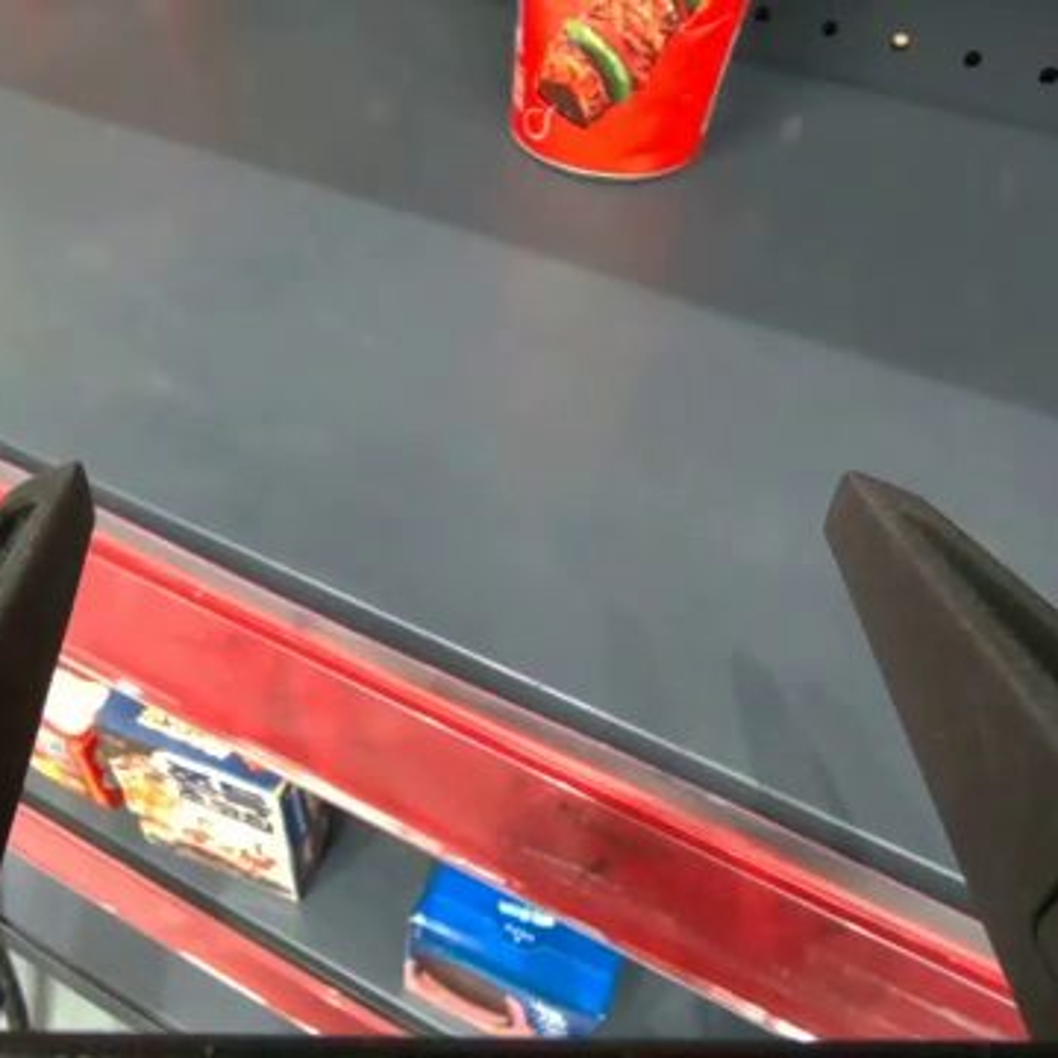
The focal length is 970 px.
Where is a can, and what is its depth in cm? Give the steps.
Position in the image: (621, 60)
Edge pixels: (512, 89), (715, 89)
Span in pixels = 715 - 512 = 203 px
True span ≈ 6.7 cm
Distance from the camera = focal length × true span / span in pixels = 970 × 6.7 / 203 = 32.0 cm
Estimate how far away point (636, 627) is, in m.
0.23
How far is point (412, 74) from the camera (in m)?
0.36
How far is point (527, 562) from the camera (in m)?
0.24
